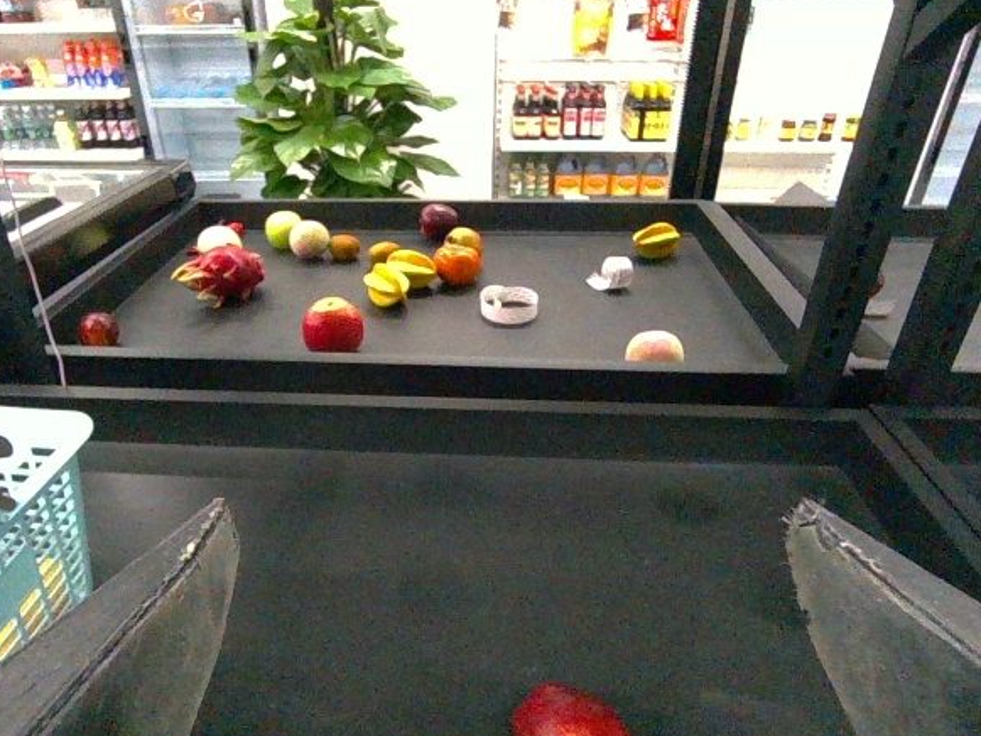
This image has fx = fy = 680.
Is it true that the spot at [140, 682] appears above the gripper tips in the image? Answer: no
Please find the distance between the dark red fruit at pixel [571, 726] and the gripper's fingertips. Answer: around 44.9 cm
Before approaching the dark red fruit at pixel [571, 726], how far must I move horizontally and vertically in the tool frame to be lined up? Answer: right: 8.3 cm / down: 39.1 cm
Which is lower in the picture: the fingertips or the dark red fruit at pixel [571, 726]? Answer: the dark red fruit at pixel [571, 726]
